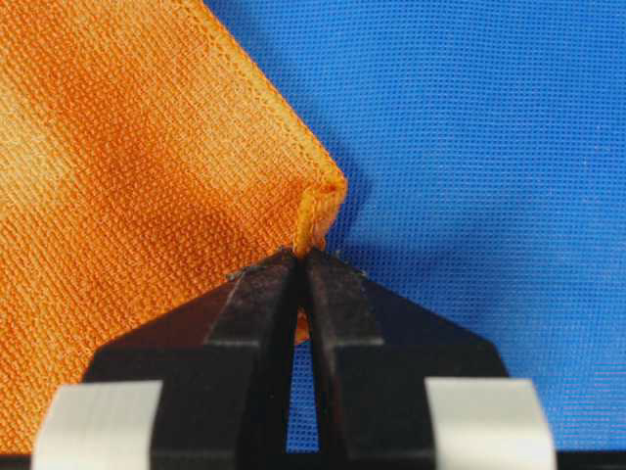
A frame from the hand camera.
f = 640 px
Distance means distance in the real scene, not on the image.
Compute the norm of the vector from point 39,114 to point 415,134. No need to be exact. Around 4 inches.
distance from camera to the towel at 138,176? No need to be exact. 7 inches from the camera.
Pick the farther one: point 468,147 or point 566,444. point 468,147
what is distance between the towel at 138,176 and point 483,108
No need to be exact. Straight line: 4 inches.
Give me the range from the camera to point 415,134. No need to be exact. Its depth is about 7 inches.
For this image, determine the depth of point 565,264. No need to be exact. It's roughly 7 inches from the lens.
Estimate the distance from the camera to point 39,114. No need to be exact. 7 inches from the camera.
